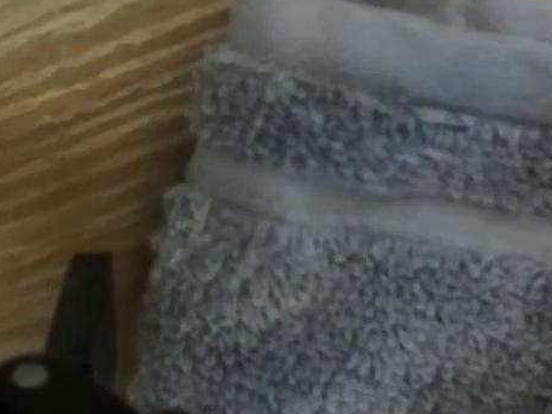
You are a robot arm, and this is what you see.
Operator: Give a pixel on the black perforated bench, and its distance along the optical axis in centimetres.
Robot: I can't tell, because I don't see any black perforated bench.
Operator: At which pixel can you see the folded grey towel, and how far away, in centimetres?
Robot: 378,342, 15.6 centimetres
